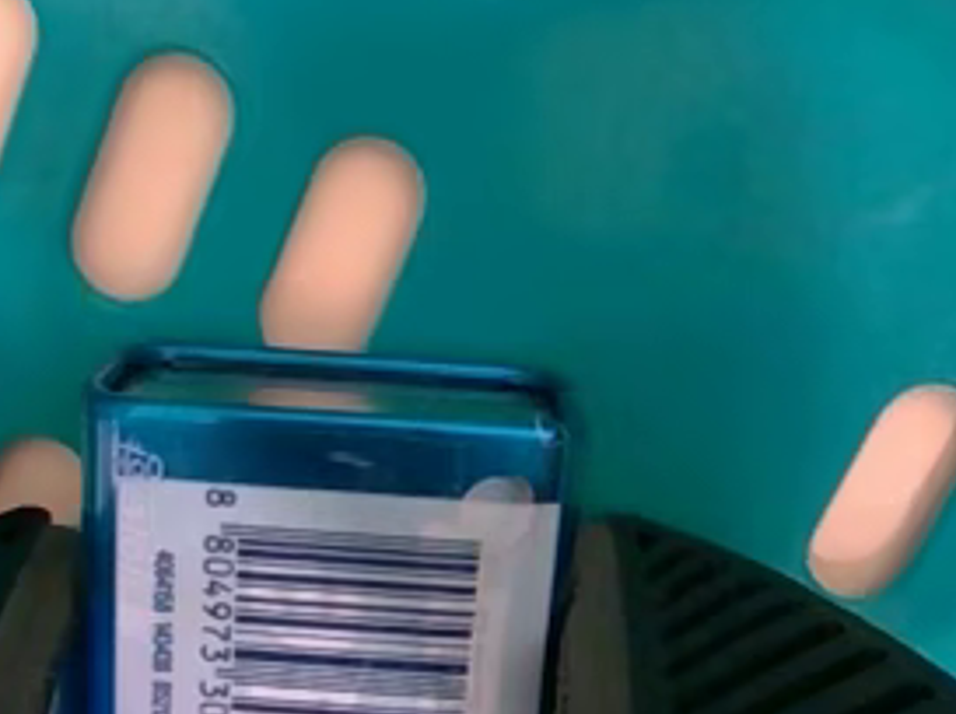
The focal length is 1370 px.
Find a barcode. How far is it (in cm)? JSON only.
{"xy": [351, 649], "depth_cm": 11.3}
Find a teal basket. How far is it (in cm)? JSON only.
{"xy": [761, 166], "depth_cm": 11.9}
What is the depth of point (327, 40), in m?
0.116
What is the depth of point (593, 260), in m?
0.122
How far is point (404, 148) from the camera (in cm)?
11.9
